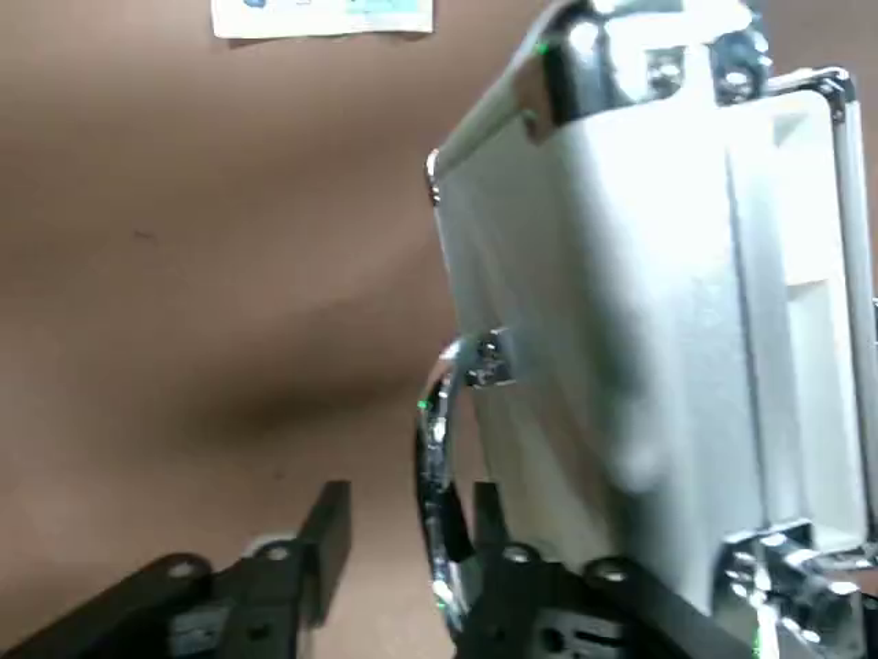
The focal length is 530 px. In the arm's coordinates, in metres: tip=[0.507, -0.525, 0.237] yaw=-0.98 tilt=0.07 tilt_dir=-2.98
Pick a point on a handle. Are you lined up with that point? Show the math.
Handle: pixel (436, 460)
Where the gripper would land: (413, 509)
Error right in the image ≈ 0.007 m
Error up in the image ≈ 0.018 m
Image right, in the arm's axes = (cos(yaw), sin(yaw)) = (cos(-0.98), sin(-0.98)) = (0.557, -0.830)
Image up, in the arm's axes = (-sin(yaw), cos(yaw)) = (0.830, 0.557)
Move = error right × image right + error up × image up = 0.007 × (0.557, -0.830) + 0.018 × (0.830, 0.557) = (0.019, 0.004) m
Target = tip + move = (0.507, -0.525) + (0.019, 0.004) = (0.526, -0.521) m
Distance to move = √(0.019² + 0.004²) = 0.019 m
Lined up (within 0.02 m)? 0.019 < 0.02, so yes
